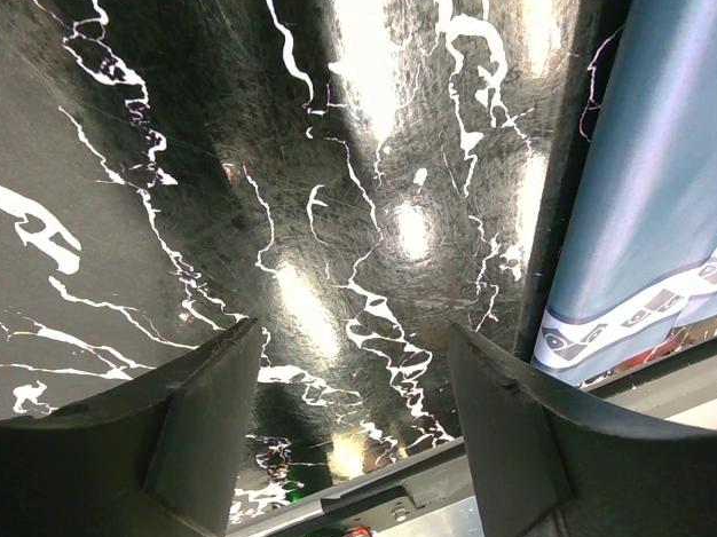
Prompt: Work out how far the spot at (660, 74) is from the camera's viewpoint. Give it in meters. Reply in plain English.
Response: 0.137 meters.

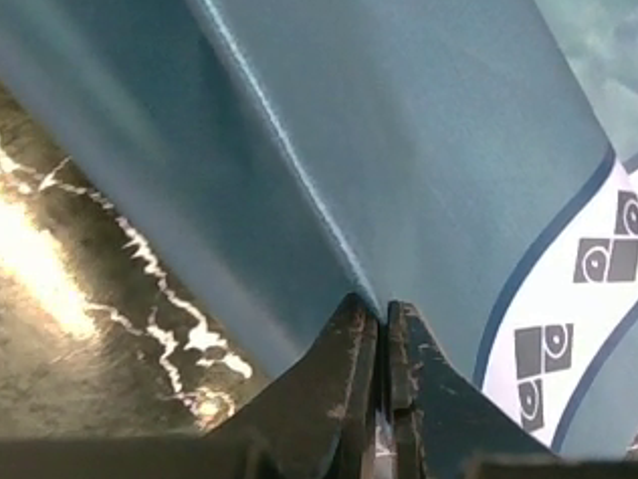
Prompt: Work out how far the spot at (289, 409) is from the camera's viewpoint. Give it in meters. Reply in plain English.
Response: 0.093 meters.

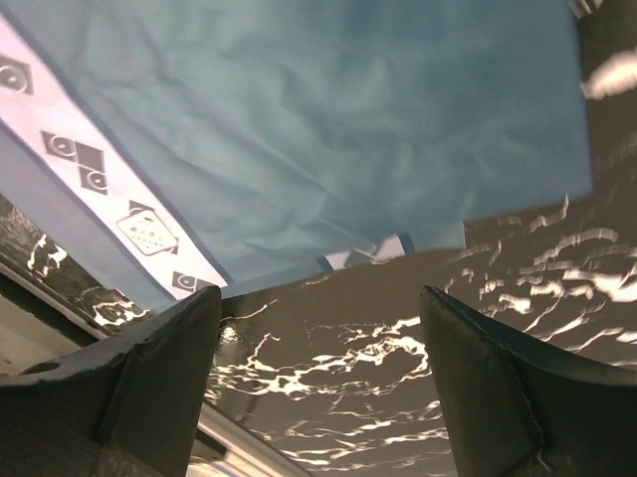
Prompt: Work out how far the spot at (595, 229) is from the camera's viewpoint. Give it in meters. Reply in plain English.
Response: 0.198 meters.

